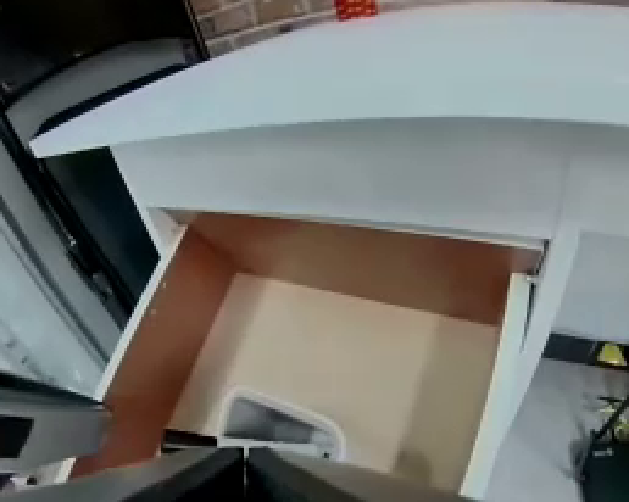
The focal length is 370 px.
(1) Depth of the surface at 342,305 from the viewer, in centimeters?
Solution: 35.0 cm
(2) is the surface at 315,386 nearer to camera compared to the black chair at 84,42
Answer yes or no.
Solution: yes
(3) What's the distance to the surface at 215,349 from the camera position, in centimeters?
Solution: 37.1 cm
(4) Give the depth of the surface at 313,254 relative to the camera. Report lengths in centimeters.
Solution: 29.6 cm
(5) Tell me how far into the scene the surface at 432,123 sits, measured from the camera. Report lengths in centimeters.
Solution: 16.3 cm
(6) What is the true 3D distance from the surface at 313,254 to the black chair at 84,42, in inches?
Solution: 18.8 in
